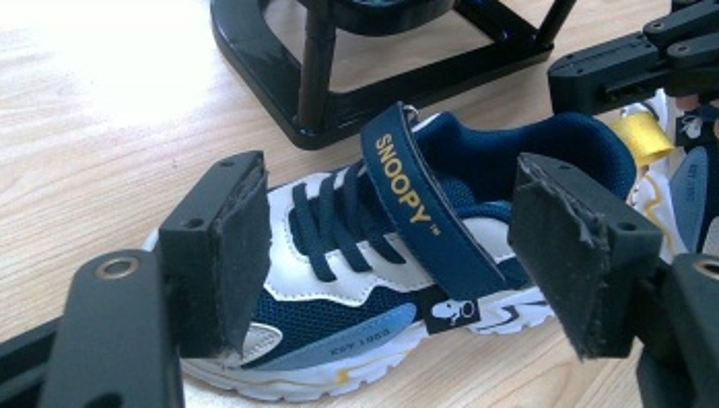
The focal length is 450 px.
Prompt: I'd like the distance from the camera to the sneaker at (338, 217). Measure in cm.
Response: 17.9 centimetres

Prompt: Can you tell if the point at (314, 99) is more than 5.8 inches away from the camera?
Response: yes

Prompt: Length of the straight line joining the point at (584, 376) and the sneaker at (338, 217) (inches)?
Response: 6.1 inches

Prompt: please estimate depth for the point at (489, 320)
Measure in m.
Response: 0.218 metres

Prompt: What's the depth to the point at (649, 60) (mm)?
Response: 175 millimetres

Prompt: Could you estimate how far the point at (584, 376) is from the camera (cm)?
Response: 22.8 centimetres

